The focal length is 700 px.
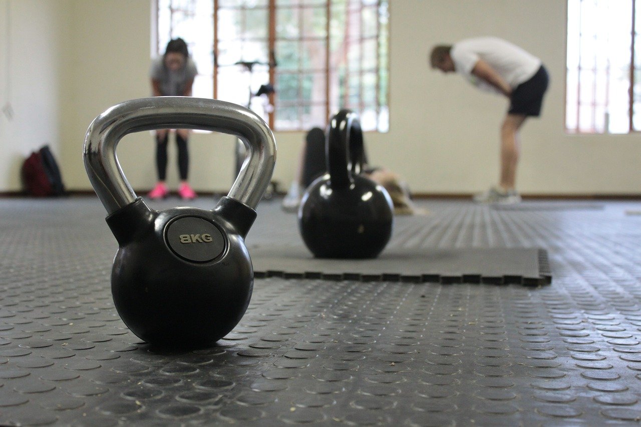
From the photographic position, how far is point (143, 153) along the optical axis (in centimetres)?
842

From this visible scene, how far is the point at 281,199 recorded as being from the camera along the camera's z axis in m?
7.20

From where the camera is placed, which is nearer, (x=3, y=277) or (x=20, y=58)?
(x=3, y=277)

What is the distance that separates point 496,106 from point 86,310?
7271 millimetres

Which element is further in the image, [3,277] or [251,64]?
[251,64]

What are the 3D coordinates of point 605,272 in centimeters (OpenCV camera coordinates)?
(75, 16, 186)

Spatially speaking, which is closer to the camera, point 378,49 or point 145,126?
point 145,126

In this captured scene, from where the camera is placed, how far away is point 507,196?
253 inches

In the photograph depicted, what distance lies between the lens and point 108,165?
90 centimetres

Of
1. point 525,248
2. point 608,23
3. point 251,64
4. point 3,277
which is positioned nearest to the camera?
point 3,277

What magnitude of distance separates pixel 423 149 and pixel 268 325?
7.18 meters

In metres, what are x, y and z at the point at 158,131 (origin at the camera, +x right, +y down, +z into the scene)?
(-1.70, -0.86, 7.37)

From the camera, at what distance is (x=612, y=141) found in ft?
25.9

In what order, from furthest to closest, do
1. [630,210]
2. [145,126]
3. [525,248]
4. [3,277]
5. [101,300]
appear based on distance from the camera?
[630,210], [525,248], [3,277], [101,300], [145,126]

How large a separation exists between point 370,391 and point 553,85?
773 centimetres

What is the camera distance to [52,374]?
82 cm

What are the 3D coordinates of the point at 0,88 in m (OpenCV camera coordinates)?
(-3.19, -1.24, 7.00)

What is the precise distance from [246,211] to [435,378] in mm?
342

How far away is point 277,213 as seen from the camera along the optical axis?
15.7 ft

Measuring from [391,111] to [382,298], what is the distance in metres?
6.87

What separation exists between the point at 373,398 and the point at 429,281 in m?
0.95

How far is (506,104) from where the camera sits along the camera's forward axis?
795cm

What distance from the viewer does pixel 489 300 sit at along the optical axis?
1397 mm
